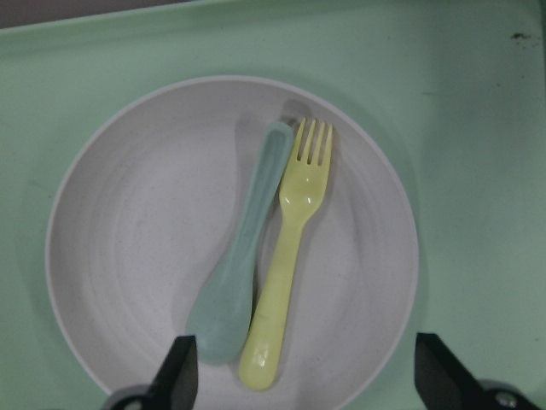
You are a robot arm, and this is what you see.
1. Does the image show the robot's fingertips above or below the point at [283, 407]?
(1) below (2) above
(2) above
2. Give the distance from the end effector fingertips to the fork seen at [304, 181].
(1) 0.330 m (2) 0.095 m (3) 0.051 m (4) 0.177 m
(2) 0.095 m
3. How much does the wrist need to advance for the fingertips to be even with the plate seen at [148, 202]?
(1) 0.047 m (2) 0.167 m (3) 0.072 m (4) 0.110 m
(3) 0.072 m
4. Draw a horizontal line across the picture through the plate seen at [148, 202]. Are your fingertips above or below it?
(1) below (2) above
(1) below
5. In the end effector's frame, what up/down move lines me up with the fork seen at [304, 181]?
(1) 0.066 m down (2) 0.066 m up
(2) 0.066 m up
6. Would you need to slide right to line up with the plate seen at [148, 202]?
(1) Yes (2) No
(2) No
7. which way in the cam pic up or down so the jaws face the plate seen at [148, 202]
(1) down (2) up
(2) up
